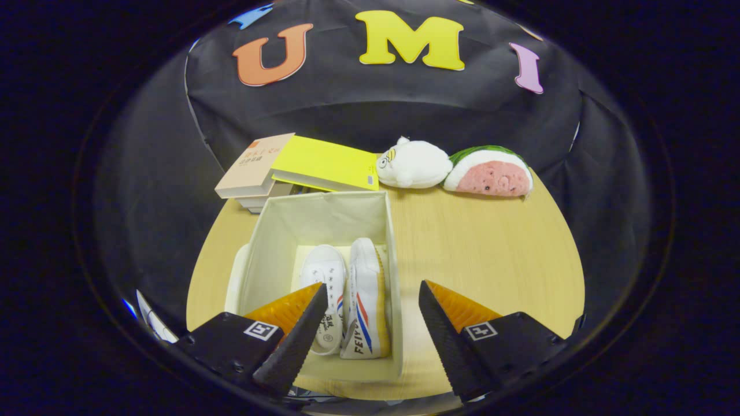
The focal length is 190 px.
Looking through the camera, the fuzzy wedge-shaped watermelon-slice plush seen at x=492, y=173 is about 391 mm away.
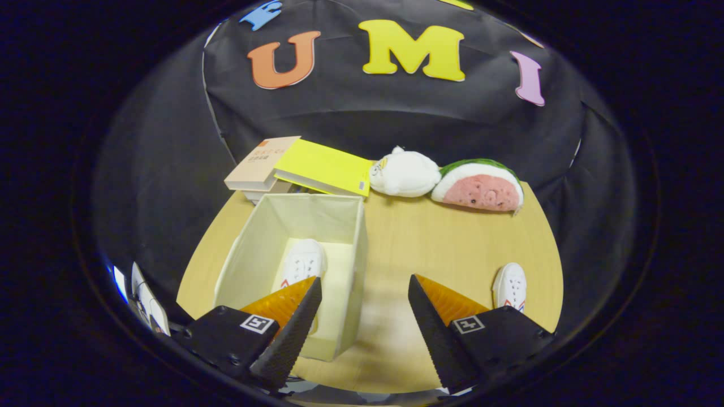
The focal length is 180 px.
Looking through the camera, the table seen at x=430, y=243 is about 394 mm away.
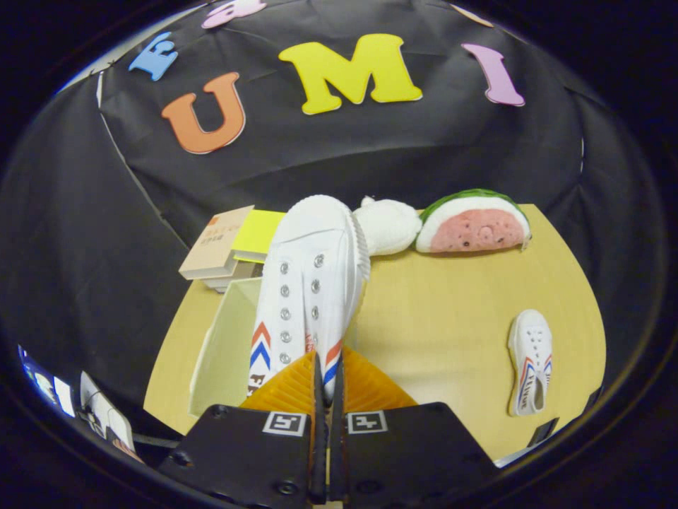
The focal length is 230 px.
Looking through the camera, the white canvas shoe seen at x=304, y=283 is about 146 mm away.
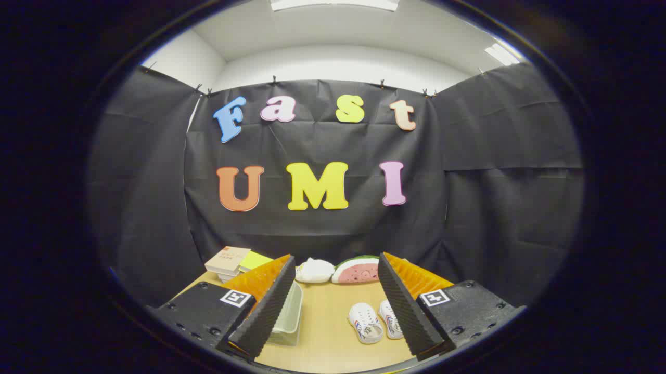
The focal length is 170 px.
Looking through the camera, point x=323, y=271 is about 659 mm away.
